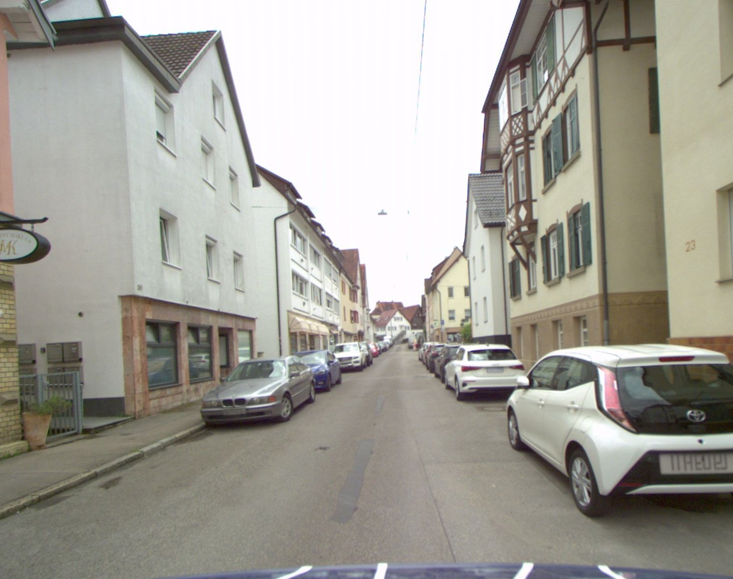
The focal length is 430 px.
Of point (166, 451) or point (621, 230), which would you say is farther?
point (621, 230)

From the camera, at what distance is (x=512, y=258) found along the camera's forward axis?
63.8 feet

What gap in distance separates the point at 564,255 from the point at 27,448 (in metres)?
13.7

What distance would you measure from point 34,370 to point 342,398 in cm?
775

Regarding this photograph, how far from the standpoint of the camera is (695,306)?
719 centimetres

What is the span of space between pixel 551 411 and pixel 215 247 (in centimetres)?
1342

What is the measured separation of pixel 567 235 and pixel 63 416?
13196mm

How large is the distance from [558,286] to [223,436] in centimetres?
1093

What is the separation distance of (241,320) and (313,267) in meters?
14.1

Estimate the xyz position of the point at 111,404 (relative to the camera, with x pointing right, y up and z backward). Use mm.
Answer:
(-5833, -2663, -9879)

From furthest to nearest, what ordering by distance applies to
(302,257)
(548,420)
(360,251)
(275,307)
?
(360,251), (302,257), (275,307), (548,420)

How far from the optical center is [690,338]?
7.27 meters

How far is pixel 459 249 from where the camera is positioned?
232 ft

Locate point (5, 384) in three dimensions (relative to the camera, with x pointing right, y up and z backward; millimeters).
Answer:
(-5715, -1529, -6951)

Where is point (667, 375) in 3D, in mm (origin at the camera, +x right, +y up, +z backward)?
(2492, -704, -3380)

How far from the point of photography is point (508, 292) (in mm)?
22990

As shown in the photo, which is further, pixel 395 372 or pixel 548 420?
pixel 395 372

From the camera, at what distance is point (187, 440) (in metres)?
8.34

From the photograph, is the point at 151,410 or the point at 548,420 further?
the point at 151,410

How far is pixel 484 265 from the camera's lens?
2567cm

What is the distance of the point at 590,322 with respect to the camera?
11339 mm

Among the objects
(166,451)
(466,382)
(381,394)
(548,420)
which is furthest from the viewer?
(381,394)

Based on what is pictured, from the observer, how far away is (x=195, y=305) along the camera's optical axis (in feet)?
43.3
